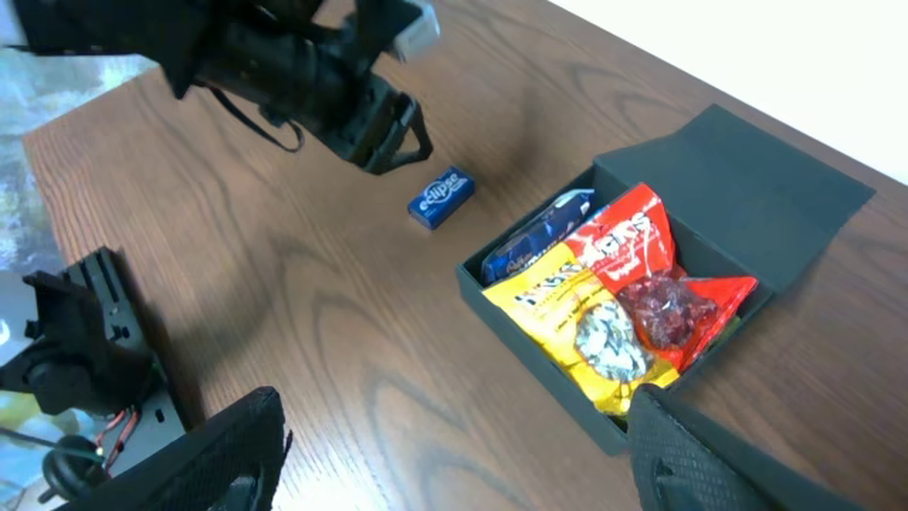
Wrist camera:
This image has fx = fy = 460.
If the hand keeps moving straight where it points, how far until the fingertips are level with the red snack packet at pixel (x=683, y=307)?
roughly 269mm
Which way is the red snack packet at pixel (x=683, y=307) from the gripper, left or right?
right
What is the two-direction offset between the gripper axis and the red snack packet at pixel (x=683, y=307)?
right by 199mm, down by 135mm
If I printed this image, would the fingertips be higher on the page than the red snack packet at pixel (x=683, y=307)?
no
